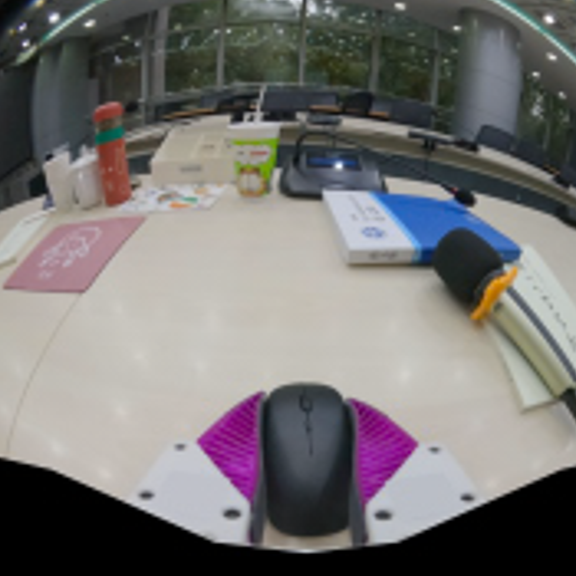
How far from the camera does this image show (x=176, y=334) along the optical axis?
25.2 cm

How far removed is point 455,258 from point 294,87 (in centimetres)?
509.3

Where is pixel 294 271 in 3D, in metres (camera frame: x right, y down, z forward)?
(0.007, -0.019, 0.331)

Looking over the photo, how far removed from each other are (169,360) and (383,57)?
5716 mm

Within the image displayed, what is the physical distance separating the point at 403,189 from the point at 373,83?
198.08 inches

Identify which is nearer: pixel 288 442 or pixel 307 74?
pixel 288 442

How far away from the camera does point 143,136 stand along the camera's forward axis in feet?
4.828

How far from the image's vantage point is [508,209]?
1.965 feet

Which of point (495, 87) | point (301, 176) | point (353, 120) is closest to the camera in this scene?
point (301, 176)

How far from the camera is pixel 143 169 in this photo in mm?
1901

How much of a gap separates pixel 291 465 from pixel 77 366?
8.91 inches

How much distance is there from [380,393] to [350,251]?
171mm

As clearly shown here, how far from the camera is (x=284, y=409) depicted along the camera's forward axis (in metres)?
0.137

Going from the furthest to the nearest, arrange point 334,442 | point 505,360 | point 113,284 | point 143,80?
point 143,80 > point 113,284 > point 505,360 > point 334,442

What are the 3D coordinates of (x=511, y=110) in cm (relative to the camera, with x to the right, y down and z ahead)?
(291.7, -241.6, 231.2)

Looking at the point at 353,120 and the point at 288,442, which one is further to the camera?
the point at 353,120

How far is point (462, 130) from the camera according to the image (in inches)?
116.27

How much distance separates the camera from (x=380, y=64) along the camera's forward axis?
12.355 ft

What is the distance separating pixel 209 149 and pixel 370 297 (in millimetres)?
501

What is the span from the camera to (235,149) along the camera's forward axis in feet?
1.437

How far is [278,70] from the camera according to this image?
12.575 feet

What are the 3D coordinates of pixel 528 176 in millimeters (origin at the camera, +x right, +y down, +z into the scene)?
(1677, -810, 1363)

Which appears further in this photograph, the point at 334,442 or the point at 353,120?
the point at 353,120
